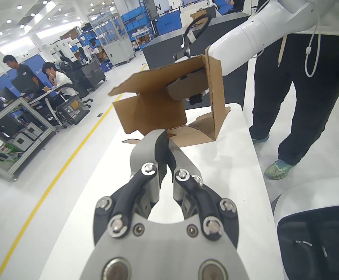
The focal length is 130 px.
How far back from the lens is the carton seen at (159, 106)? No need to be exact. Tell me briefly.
Looks like 7 in.
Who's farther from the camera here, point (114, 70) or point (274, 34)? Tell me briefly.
I'd go with point (114, 70).
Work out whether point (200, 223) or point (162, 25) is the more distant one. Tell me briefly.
Looks like point (162, 25).
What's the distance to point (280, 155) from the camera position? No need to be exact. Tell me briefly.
It's 34 in away.
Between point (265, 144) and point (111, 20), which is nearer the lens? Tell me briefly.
It's point (265, 144).
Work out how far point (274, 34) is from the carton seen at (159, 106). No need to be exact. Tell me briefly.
Approximately 14 in.
